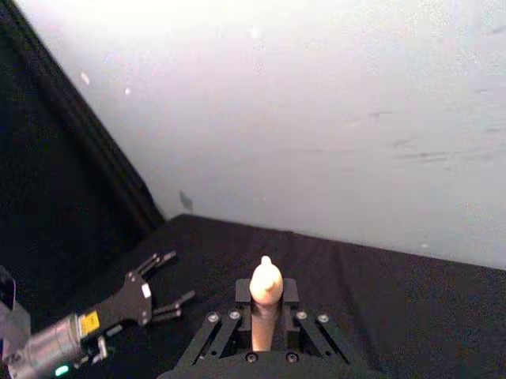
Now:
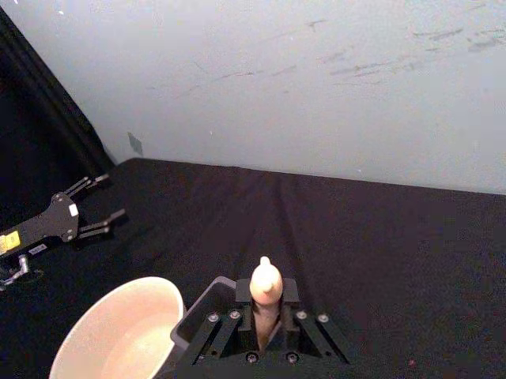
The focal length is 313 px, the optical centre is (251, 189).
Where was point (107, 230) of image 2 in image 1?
[179, 313]
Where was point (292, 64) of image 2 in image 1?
[354, 146]
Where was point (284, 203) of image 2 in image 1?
[346, 278]
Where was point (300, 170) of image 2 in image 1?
[358, 240]
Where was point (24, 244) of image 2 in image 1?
[102, 326]
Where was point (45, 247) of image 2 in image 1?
[120, 328]
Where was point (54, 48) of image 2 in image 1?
[116, 117]
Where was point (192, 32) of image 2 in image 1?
[252, 113]
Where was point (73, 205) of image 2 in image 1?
[146, 286]
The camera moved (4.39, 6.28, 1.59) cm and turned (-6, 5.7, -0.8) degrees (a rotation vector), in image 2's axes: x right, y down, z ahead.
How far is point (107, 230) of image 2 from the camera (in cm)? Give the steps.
In image 1: (179, 313)
Lens distortion: small
Without the rotation = (179, 313) rotated by (6, -5.7, 0.8) degrees = (147, 278)
Disparity in y = 278 − 230 = 48 px
Pixels from centre = 278 − 189 = 89 px
Depth = (focal length × move down − pixels from centre × move ahead) ÷ disparity = (313 × 6.28 − 89 × 1.59) ÷ 48 = (1965.64 − 141.51) ÷ 48 = 1824.13 ÷ 48 = 38.0 cm
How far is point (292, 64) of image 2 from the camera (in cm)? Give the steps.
In image 1: (354, 146)
Lens distortion: small
Without the rotation = (354, 146) rotated by (6, -5.7, 0.8) degrees = (323, 115)
Disparity in y = 115 − 64 = 51 px
Pixels from centre = 115 − 189 = -74 px
Depth = (focal length × move down − pixels from centre × move ahead) ÷ disparity = (313 × 6.28 − (-74) × 1.59) ÷ 51 = (1965.64 − (-117.66)) ÷ 51 = 2083.3 ÷ 51 = 40.8 cm
